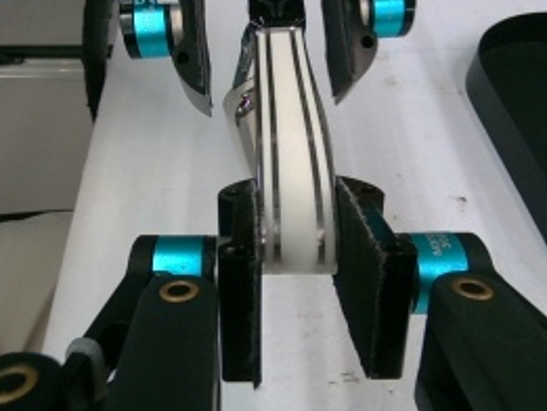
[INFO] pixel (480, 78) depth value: 14 in
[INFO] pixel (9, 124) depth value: 50 in
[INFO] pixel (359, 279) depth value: 3 in
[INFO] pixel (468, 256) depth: 3 in
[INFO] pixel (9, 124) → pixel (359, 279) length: 57 in
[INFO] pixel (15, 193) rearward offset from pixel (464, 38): 27 in
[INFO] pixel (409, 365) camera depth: 9 in
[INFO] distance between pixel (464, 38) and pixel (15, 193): 43 in
